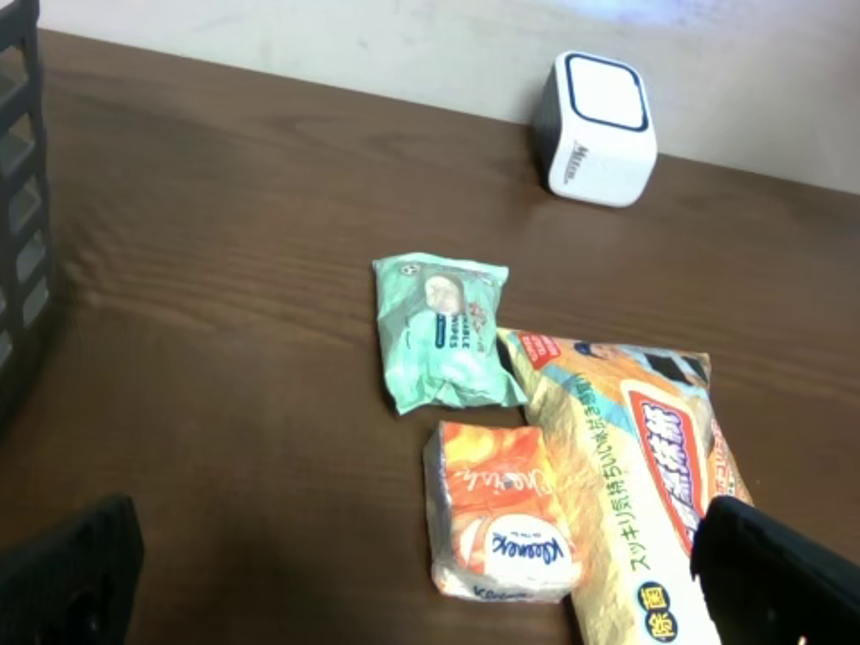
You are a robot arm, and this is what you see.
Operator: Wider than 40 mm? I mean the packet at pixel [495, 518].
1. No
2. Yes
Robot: 2
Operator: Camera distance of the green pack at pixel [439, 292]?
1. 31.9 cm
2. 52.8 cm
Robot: 1
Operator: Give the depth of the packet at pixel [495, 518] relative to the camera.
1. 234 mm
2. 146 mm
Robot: 1
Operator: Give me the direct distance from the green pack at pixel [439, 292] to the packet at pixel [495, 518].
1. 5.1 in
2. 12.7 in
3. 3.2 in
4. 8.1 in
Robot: 1
